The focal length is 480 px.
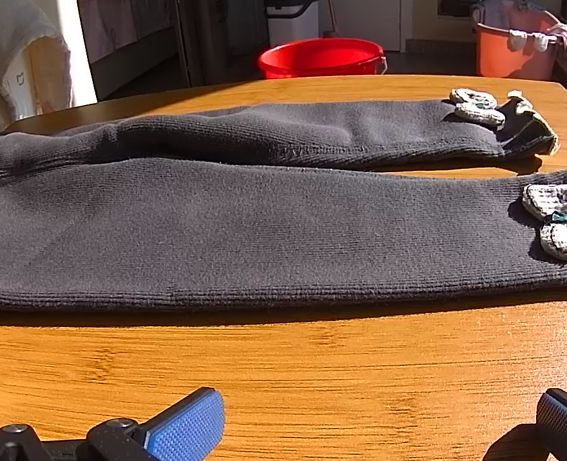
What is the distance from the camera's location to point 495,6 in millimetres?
1944

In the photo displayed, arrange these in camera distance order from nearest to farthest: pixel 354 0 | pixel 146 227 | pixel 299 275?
1. pixel 299 275
2. pixel 146 227
3. pixel 354 0

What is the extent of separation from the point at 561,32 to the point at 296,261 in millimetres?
2059

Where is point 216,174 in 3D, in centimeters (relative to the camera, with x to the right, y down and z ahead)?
(-3.9, -3.3, 27.9)

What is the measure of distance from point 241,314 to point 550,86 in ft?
1.234

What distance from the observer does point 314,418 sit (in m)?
0.152

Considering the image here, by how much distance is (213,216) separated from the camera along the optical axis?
25.0 centimetres

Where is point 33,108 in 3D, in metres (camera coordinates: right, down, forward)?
(-0.345, -0.168, 0.576)

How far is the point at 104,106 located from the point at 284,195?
0.309 meters

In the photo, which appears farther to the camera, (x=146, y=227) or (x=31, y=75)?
(x=31, y=75)

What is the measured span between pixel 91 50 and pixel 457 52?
1796 mm

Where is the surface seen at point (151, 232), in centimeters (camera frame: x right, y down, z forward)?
(-6.9, 0.0, 24.6)

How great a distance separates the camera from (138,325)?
0.660ft

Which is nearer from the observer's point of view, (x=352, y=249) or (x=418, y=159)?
(x=352, y=249)

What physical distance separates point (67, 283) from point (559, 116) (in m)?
0.364

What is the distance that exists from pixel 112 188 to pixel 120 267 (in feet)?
0.250

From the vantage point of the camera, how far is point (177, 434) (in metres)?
0.102

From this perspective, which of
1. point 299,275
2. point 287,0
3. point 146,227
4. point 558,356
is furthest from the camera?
point 287,0

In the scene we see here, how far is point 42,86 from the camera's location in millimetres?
578

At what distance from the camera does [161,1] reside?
2243 mm

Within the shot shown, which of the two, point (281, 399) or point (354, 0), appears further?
point (354, 0)

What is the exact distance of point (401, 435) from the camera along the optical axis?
0.466 ft

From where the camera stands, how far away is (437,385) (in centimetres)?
15.6
